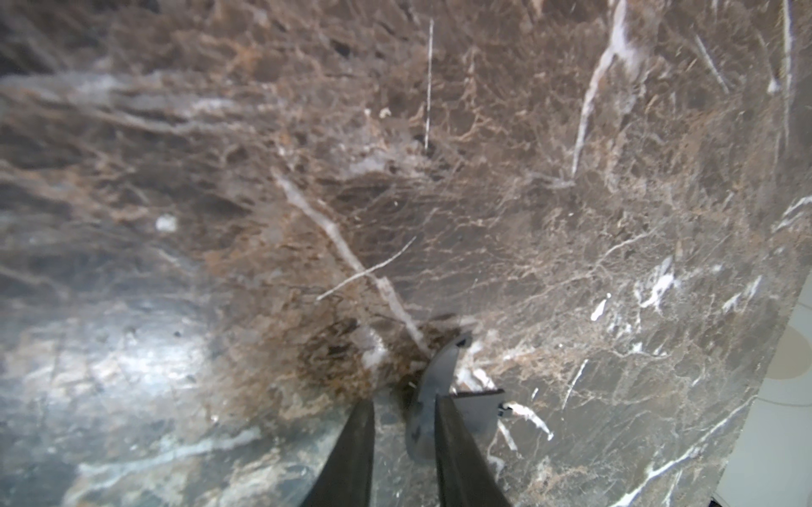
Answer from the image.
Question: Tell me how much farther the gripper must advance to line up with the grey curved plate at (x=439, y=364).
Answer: Around 1.4 centimeters forward.

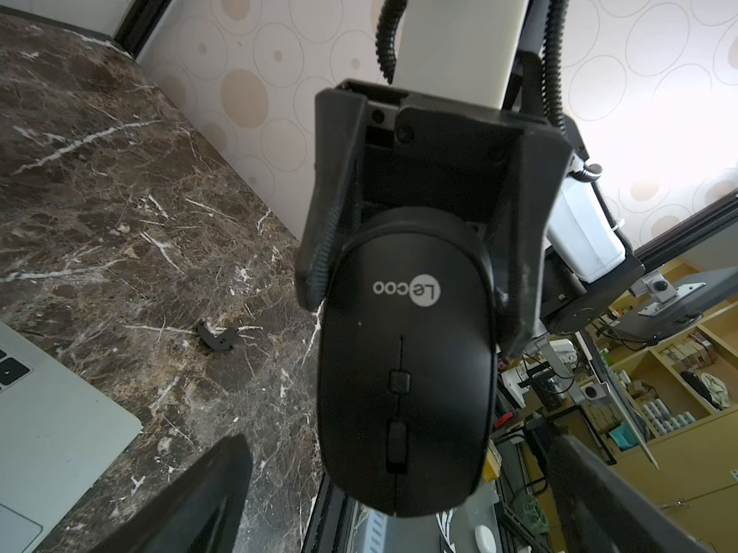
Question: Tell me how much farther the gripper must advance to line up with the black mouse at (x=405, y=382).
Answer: Around 0.8 centimeters forward.

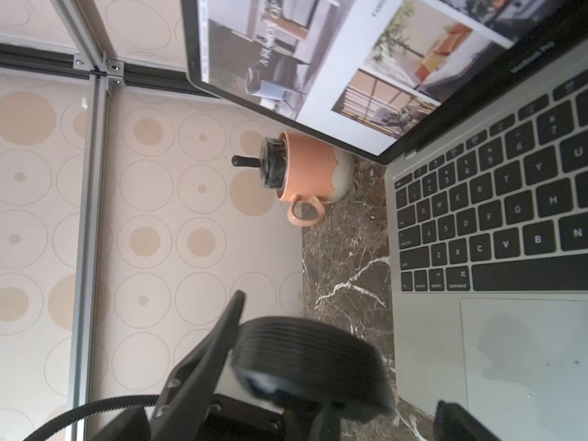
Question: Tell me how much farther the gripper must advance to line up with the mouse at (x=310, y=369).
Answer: Around 0.6 centimeters forward.

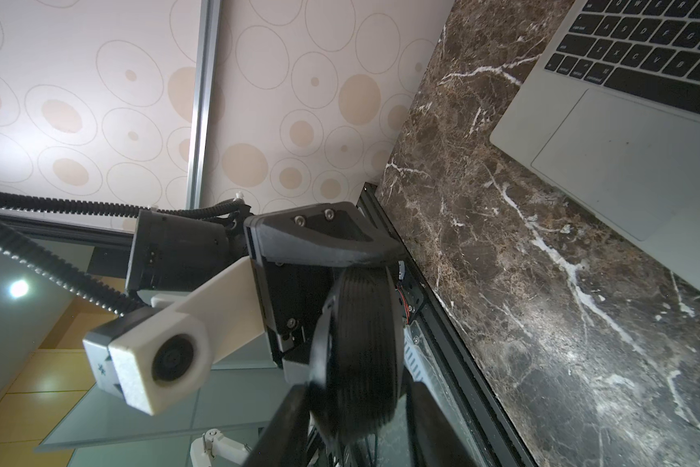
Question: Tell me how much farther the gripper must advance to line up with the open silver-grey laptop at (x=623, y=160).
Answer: Around 19.1 centimeters forward.

